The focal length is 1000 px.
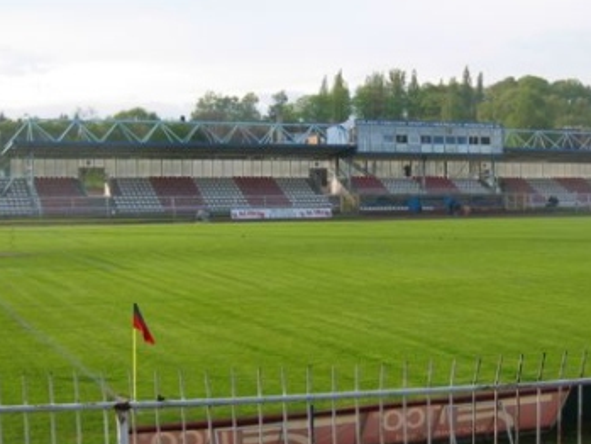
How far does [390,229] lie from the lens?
5741cm

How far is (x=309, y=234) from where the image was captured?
53083 mm

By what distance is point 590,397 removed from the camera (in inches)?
530

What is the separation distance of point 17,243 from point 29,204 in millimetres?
29620

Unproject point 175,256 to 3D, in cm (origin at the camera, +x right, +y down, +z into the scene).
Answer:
(-460, 134, 3880)

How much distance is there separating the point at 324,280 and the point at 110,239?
71.1ft

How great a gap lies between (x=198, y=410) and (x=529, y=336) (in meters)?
8.09

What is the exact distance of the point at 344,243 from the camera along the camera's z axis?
4586 cm

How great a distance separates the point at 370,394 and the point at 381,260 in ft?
95.1

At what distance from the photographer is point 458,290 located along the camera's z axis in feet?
88.0

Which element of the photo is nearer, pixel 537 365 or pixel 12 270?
pixel 537 365

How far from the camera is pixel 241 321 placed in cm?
2218

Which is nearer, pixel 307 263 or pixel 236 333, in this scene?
pixel 236 333

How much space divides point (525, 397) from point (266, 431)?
345 centimetres

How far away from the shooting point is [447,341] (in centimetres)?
1914

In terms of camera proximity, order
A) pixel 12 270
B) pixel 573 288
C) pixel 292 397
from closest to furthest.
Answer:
pixel 292 397 < pixel 573 288 < pixel 12 270

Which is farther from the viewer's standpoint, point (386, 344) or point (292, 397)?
point (386, 344)

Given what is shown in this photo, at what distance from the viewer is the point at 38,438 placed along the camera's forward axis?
13213 mm

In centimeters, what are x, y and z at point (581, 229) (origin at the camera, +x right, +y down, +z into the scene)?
(1613, 43, 5539)

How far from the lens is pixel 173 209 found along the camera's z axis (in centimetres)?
7637

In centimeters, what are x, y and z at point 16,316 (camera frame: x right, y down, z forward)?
(-647, 219, 2374)

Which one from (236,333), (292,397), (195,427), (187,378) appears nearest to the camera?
(292,397)

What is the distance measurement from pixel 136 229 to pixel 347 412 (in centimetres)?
4782
